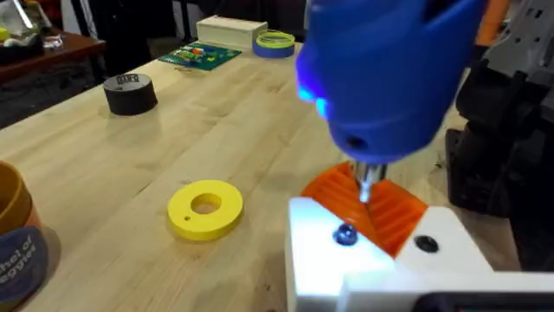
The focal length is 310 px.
Estimate how far from the lens point (151, 211) is.
15.4 inches from the camera.
Please determine how far apart point (486, 106) and point (467, 222) are.
approx 5.6 inches
Taking 9 inches as the threshold, is point (175, 247) beyond it from the camera? True or false?
true
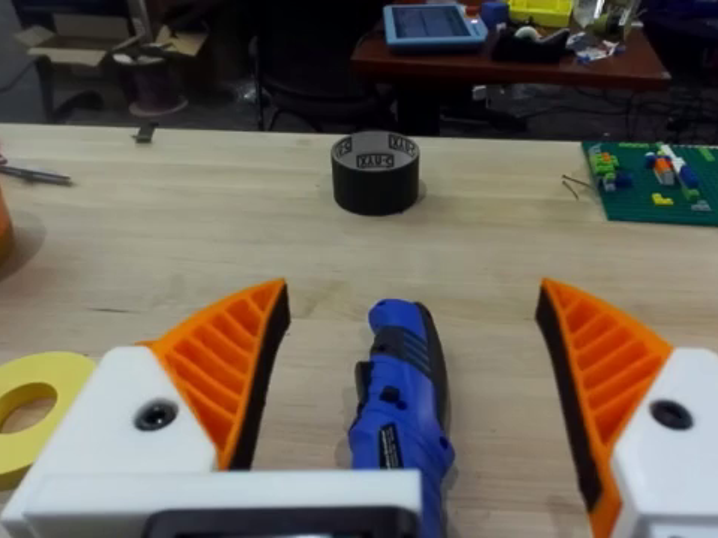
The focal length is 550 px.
Estimate how far from the lens the blue screwdriver located at (400, 392) is.
12.2 inches from the camera.
Please determine how far apart point (639, 102) and the blue screwdriver located at (400, 392) are.
approx 131.7 inches
Taking 10 inches as the threshold, is point (700, 262) beyond it from the camera? True or false?
true
